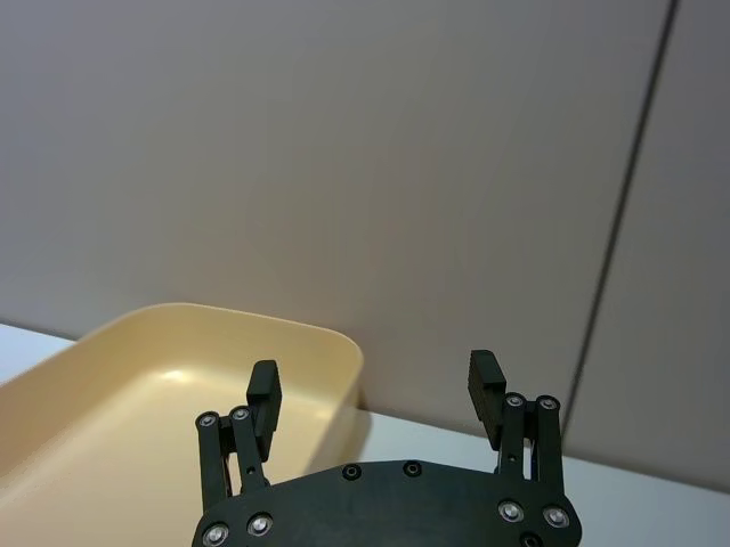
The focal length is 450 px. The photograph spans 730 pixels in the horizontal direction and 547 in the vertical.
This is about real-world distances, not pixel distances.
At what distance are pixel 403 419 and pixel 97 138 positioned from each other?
0.41 m

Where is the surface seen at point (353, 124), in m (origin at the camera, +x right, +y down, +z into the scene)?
(-0.012, -0.121, 0.364)

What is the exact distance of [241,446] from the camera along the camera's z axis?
14.1 centimetres

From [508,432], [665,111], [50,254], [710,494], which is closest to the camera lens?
[508,432]

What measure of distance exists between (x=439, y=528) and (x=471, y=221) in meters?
0.29

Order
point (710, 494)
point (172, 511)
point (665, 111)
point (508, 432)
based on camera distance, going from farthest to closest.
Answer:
point (710, 494) > point (172, 511) > point (665, 111) > point (508, 432)

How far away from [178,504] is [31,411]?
14.2 centimetres

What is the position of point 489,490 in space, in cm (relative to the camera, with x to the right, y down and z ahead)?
(3.0, 5.3, 10.8)

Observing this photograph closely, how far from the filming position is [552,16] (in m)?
0.29

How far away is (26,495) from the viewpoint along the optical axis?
0.34 m

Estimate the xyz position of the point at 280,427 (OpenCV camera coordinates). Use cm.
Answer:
(-8.2, 14.5, 42.0)

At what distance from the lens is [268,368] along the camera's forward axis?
0.552 feet

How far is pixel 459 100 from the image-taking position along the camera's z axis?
0.33 metres

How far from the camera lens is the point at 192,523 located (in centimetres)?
33.3

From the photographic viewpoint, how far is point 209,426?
0.15 metres

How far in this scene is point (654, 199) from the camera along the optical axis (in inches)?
12.62

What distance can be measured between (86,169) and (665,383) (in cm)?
57.7

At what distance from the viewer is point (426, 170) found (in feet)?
1.18

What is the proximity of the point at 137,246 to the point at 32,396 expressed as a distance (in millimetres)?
176

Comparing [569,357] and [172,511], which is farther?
[569,357]

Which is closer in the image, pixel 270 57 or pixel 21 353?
pixel 270 57

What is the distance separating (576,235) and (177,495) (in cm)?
37.4

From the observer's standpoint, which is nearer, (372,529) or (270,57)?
(372,529)
